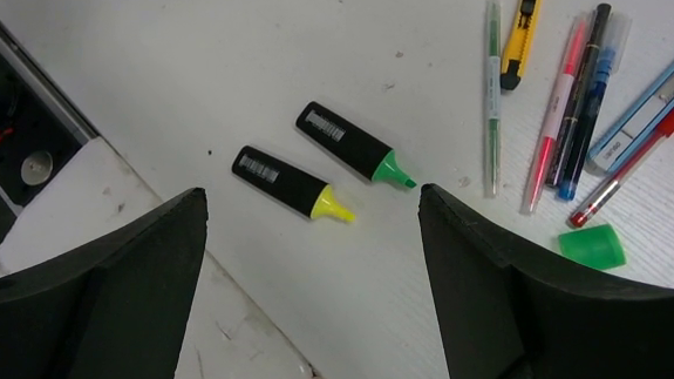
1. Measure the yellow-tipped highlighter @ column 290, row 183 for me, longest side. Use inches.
Probably 3.9 in.
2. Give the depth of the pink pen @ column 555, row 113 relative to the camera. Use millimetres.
It's 312 mm away.
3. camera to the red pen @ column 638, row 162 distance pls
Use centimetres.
Depth: 29.5 cm.
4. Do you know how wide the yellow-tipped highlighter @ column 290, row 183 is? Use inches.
I'd say 1.0 in.
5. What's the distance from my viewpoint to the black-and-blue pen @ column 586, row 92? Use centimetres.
Roughly 31.3 cm from the viewpoint.
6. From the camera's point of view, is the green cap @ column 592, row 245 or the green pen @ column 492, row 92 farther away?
I think the green pen.
